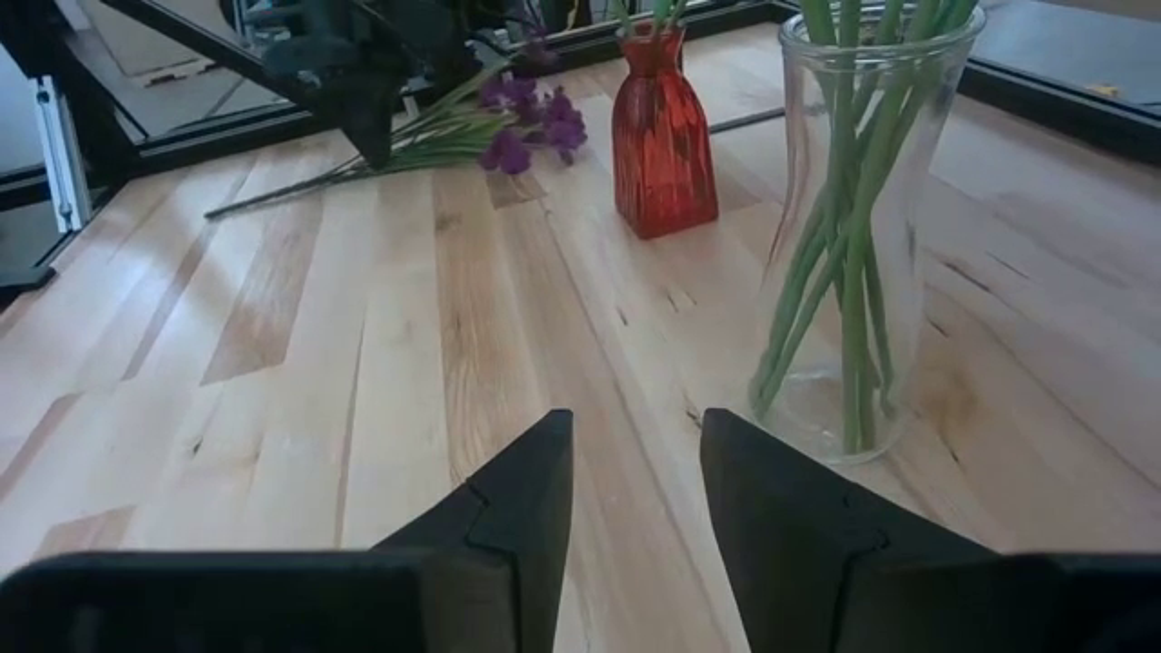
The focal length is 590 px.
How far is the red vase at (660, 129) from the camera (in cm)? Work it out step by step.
Physical size ~ 5.4 cm
Opposite edges: (613, 136), (706, 124)
Apparent size = sqrt((706 - 613)**2 + (136 - 124)**2) = 94 px
Distance from the camera = focal length * physical size / apparent size = 590 * 5.4 / 94 = 33.9 cm
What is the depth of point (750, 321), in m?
0.283
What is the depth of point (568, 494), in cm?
9.1
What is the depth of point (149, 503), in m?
0.256
